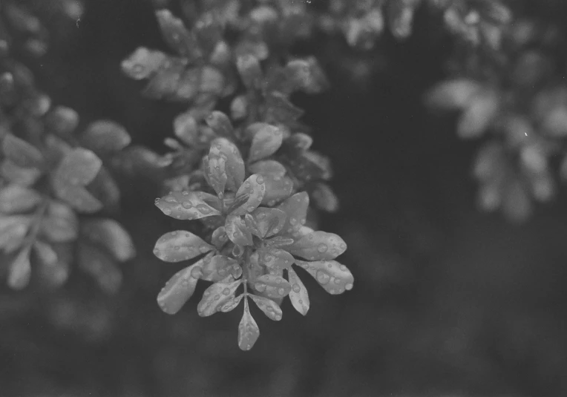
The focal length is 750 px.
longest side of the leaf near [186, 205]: 1.9 cm
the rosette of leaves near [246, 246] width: 5.9 cm
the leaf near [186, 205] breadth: 0.8 cm
